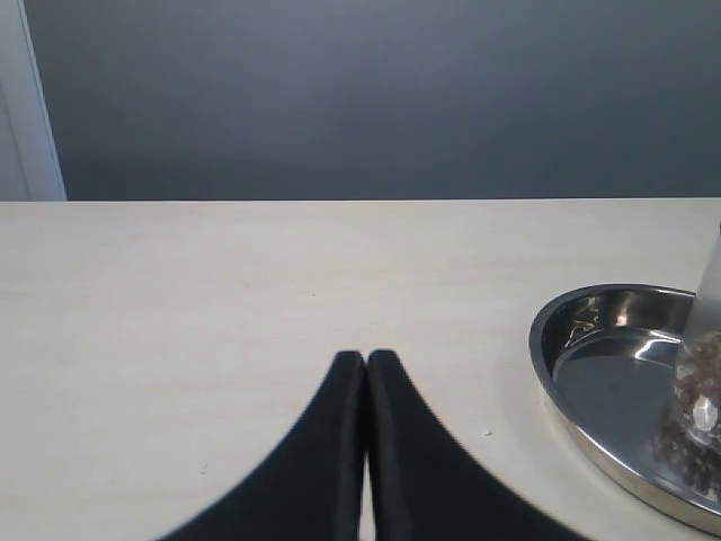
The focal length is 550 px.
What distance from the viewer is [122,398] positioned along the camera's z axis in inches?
15.38

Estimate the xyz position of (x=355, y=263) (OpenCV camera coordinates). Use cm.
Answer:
(-0.3, 1.8, 57.6)

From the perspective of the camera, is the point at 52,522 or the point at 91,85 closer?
the point at 52,522

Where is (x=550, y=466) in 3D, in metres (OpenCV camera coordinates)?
(0.121, 0.139, 0.353)

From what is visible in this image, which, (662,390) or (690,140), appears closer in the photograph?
(662,390)

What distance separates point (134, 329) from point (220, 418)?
0.133 m

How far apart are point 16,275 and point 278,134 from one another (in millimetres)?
532

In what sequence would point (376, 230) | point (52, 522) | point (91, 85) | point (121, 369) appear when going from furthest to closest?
point (91, 85), point (376, 230), point (121, 369), point (52, 522)

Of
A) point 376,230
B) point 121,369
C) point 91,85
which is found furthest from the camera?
point 91,85

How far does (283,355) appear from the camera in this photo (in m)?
0.439

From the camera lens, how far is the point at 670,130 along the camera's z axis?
42.39 inches

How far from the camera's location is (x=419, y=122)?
1000 millimetres

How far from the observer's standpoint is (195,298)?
0.507 m

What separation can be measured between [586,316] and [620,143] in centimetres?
73.4

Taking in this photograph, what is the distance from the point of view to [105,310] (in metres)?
0.484

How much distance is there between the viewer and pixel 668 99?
3.426ft

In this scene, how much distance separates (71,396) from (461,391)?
0.277m

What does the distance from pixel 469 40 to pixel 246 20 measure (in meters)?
0.370

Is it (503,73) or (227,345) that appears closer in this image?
(227,345)

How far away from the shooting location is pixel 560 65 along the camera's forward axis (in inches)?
38.69

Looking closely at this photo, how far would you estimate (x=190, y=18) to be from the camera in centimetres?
87.2

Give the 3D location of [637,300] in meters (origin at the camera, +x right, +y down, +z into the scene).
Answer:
(0.234, 0.046, 0.470)

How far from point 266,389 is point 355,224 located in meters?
0.293
